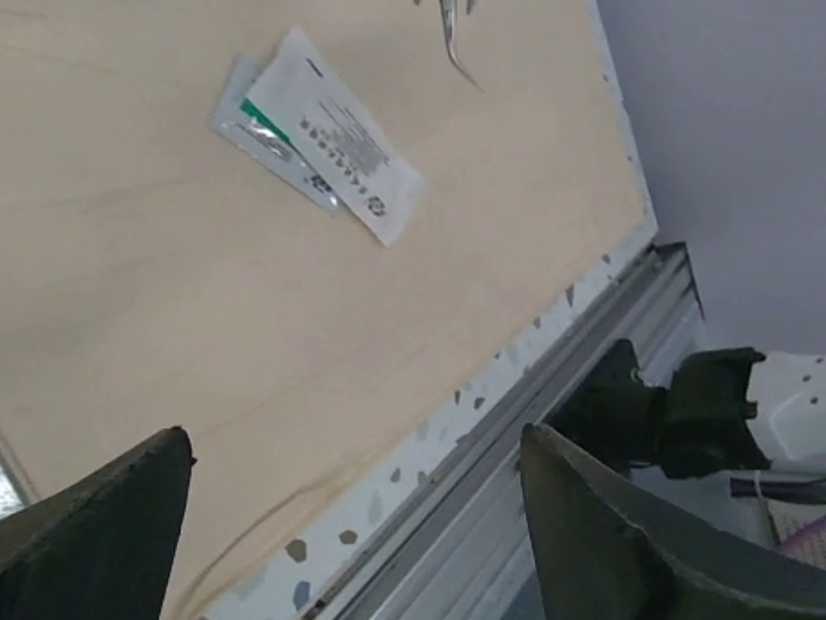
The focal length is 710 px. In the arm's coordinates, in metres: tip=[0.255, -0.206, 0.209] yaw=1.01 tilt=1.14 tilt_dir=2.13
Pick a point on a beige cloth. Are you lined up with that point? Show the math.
Beige cloth: at (24, 40)
Spot straight below the gripper: (40, 416)
Error right in the picture: about -0.017 m
Error up in the picture: about 0.156 m
Picture right, in the arm's axes = (cos(yaw), sin(yaw)) = (cos(1.01), sin(1.01)) = (0.532, 0.847)
Picture up, in the arm's axes = (-sin(yaw), cos(yaw)) = (-0.847, 0.532)
Move = error right * picture right + error up * picture up = -0.017 * (0.532, 0.847) + 0.156 * (-0.847, 0.532) = (-0.141, 0.069) m
Goal = tip + move = (0.255, -0.206) + (-0.141, 0.069) = (0.114, -0.137) m
Distance to move = sqrt((-0.141)^2 + 0.069^2) = 0.157 m
Lined up (within 0.02 m)? 0.157 >= 0.02, so no
